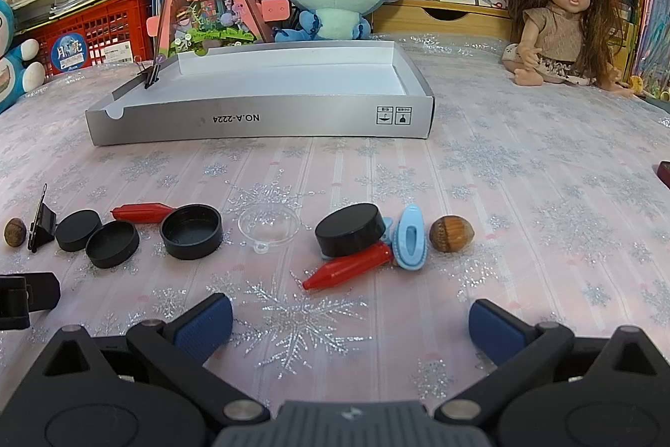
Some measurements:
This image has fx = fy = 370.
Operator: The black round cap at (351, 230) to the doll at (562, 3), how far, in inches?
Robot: Close to 19.5 in.
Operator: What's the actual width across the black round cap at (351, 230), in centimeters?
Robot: About 3.2 cm across.
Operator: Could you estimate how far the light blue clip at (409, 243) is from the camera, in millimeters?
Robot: About 180 mm.
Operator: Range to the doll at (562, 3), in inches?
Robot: Its depth is about 16.3 in.
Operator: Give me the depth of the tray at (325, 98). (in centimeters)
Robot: It's about 26.6 cm away.
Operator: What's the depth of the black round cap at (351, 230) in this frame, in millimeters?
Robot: 170 mm, roughly.
